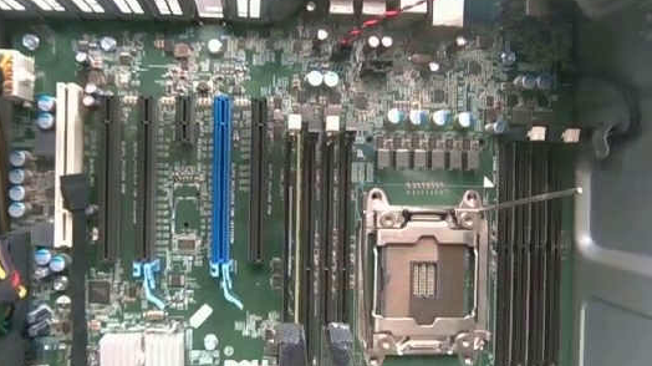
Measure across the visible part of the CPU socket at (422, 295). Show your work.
True span ≈ 8.3 cm
Opposite edges: (421, 354), (425, 207)
Span in the image = √((425 − 421)² + (354 − 207)²) = 147 px
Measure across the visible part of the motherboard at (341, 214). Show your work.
True span ≈ 30.1 cm
Opposite edges: (31, 233), (560, 202)
Span in the image = √((560 − 31)² + (233 − 202)²) = 530 px
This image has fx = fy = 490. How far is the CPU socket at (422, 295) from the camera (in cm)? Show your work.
Distance = focal length × true span ÷ span in the image = 490 × 8.3 ÷ 147 = 27.7 cm
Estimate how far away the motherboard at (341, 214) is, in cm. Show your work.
Distance = focal length × true span ÷ span in the image = 490 × 30.1 ÷ 530 = 27.8 cm
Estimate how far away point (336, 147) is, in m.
0.277
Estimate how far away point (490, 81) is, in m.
0.285
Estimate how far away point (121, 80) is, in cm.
27.0
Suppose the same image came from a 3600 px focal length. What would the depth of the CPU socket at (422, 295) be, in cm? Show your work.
Distance = focal length × true span ÷ span in the image = 3600 × 8.3 ÷ 147 = 203.3 cm
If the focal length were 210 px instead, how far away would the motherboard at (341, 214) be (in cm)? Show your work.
Distance = focal length × true span ÷ span in the image = 210 × 30.1 ÷ 530 = 11.9 cm
